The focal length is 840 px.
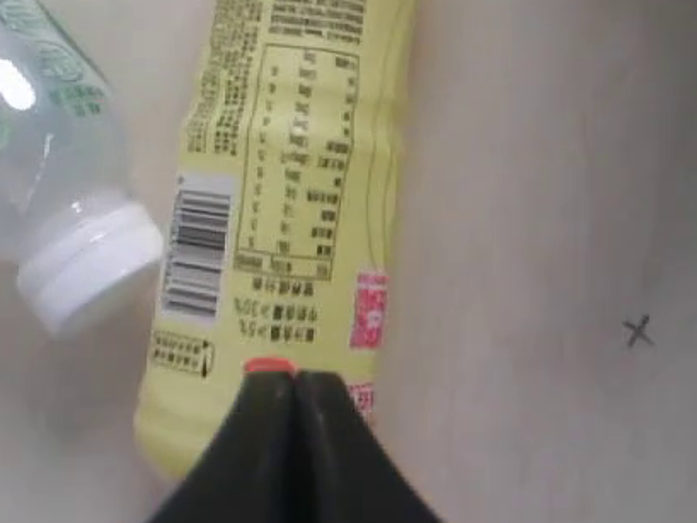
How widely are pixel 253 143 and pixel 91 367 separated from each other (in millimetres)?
112

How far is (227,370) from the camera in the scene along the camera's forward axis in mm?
201

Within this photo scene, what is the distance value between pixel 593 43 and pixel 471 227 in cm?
6.4

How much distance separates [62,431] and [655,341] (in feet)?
0.603

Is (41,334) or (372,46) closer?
(372,46)

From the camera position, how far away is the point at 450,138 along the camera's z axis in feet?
0.835

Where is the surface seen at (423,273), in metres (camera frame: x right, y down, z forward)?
(0.022, 0.003, 0.255)

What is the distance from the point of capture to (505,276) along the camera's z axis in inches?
9.92

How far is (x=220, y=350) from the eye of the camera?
202mm

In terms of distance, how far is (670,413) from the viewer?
9.65 inches

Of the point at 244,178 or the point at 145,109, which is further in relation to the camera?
the point at 145,109

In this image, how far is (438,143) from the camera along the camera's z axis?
0.255m

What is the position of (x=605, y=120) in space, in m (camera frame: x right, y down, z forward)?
(0.074, -0.041, 0.248)

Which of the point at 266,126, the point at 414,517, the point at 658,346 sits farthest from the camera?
the point at 658,346

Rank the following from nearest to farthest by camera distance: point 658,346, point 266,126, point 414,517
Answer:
1. point 414,517
2. point 266,126
3. point 658,346

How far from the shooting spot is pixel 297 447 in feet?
0.324

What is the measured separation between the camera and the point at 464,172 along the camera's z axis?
9.99 inches

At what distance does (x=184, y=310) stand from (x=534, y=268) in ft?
0.343

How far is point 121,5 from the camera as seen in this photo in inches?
10.65

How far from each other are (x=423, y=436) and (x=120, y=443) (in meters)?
0.096

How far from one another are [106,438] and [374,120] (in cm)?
14.0

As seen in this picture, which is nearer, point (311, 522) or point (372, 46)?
point (311, 522)

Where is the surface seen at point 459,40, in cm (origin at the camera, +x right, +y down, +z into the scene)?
(3.4, -6.7, 25.4)
